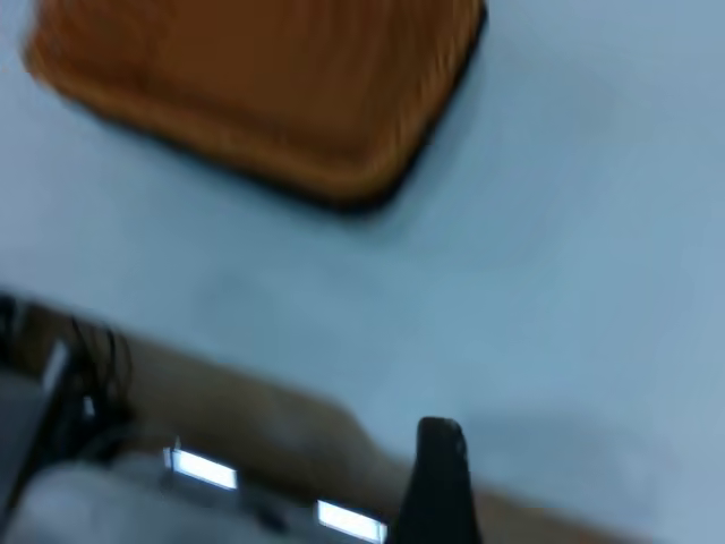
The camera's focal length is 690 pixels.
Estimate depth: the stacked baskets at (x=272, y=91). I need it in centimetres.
Approximately 58.7 cm.

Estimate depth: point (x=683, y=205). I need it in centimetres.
Approximately 53.8 cm.

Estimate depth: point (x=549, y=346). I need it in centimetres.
Approximately 53.4 cm.

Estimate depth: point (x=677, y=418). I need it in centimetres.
Approximately 51.3 cm.

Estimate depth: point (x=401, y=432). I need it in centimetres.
Approximately 54.1 cm.

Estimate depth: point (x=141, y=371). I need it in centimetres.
Approximately 160.9 cm.

